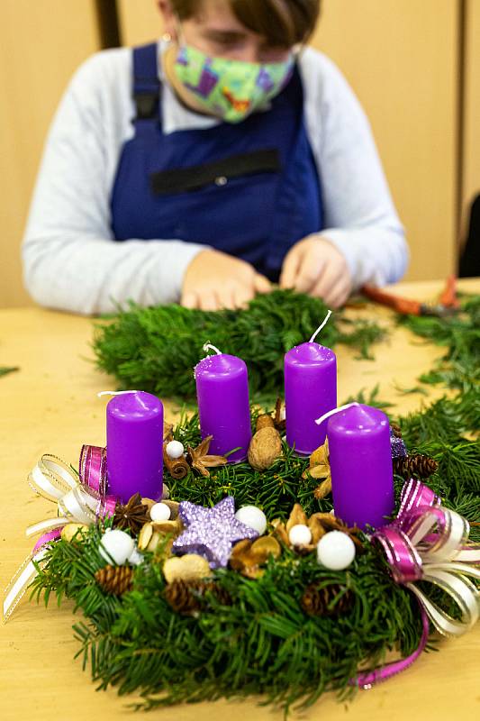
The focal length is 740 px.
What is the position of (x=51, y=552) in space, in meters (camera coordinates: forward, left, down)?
(0.47, 0.12, 0.12)

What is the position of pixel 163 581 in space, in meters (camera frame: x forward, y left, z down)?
(0.42, 0.04, 0.13)

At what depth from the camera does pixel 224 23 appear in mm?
1067

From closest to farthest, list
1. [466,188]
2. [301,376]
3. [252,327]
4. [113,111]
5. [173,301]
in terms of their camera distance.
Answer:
[301,376] < [252,327] < [173,301] < [113,111] < [466,188]

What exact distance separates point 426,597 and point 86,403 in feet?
1.50

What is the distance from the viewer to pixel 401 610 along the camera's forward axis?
0.42 meters

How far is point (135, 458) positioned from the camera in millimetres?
479

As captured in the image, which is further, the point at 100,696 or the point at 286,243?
the point at 286,243

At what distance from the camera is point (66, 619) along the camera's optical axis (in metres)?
0.47

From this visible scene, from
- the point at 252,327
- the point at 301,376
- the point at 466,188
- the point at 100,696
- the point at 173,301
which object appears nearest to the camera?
the point at 100,696

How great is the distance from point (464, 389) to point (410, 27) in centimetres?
153

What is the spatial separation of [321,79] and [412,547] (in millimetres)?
1083

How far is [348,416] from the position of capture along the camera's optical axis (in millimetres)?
441

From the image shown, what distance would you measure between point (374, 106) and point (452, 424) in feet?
5.20

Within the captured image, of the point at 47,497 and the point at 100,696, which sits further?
the point at 47,497

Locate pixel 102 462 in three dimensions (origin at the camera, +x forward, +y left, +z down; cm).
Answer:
(51, 10, 7)

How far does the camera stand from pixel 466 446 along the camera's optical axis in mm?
595

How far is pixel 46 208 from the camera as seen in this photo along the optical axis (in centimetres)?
123

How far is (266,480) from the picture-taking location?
0.52 metres

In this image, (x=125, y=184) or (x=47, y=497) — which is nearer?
(x=47, y=497)

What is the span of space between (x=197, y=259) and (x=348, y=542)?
0.69m

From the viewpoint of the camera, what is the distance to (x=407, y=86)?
204 cm

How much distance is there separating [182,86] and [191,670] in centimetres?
104
